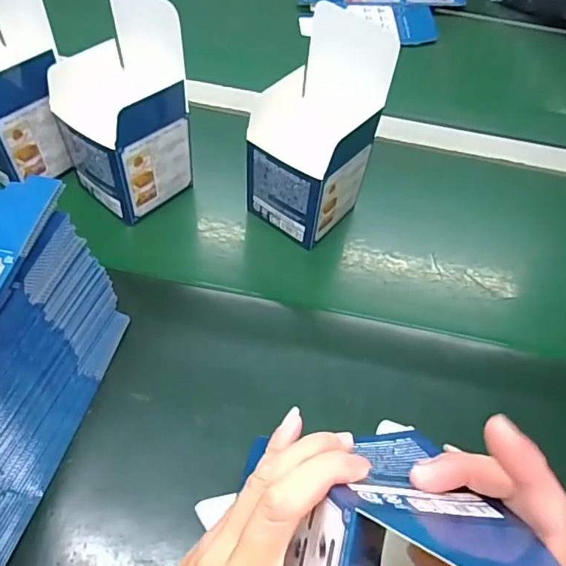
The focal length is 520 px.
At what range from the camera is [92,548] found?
0.348 meters

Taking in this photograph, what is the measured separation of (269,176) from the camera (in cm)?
47.0

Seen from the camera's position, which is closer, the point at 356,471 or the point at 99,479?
the point at 356,471

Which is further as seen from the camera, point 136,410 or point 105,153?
point 105,153

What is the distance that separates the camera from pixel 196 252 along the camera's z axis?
60.4cm

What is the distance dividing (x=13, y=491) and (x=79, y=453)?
0.050 m

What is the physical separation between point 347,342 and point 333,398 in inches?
2.06

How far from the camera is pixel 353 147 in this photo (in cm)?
44.1

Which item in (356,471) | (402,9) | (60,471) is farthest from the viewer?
(402,9)

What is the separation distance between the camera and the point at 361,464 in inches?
8.67

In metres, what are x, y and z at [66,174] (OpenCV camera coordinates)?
(-0.215, -0.107, 0.518)

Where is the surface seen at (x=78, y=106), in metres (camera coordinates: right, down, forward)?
(-0.173, -0.149, 0.442)

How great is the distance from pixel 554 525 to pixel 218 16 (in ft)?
2.342

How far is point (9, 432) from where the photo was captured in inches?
13.18

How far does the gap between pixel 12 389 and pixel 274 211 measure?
272 mm

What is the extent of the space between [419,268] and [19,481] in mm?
378

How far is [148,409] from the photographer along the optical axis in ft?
1.330

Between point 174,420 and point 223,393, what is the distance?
0.144ft

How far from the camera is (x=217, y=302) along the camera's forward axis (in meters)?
0.448

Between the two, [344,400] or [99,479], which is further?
[344,400]

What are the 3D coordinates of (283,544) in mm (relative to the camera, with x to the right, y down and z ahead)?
(0, 98, 191)

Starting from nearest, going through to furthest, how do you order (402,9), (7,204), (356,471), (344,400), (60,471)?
(356,471)
(7,204)
(60,471)
(344,400)
(402,9)

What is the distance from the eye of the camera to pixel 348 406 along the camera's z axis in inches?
16.34
